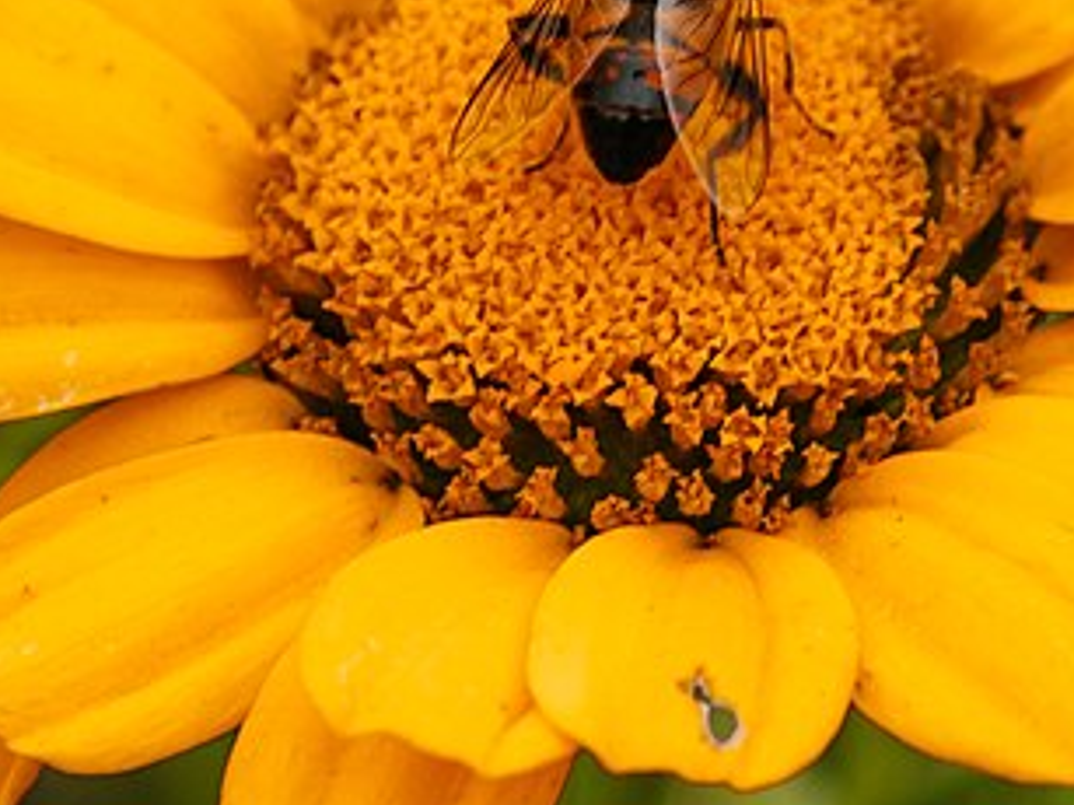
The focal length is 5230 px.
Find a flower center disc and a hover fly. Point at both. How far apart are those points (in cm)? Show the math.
Flower center disc: pixel (634, 278), depth: about 16.2 cm
Hover fly: pixel (648, 29), depth: about 16.3 cm
Gap across the image: about 0.8 cm
Depth gap = 16.3 - 16.2 = 0.1 cm
Straight-line distance = sqrt(gap across the image^2 + depth gap^2) = sqrt(0.8^2 + 0.1^2) = 0.8 cm
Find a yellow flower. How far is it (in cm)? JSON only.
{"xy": [571, 337], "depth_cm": 16.1}
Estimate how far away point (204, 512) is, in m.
0.155
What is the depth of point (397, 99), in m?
0.169
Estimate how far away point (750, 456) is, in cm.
15.9
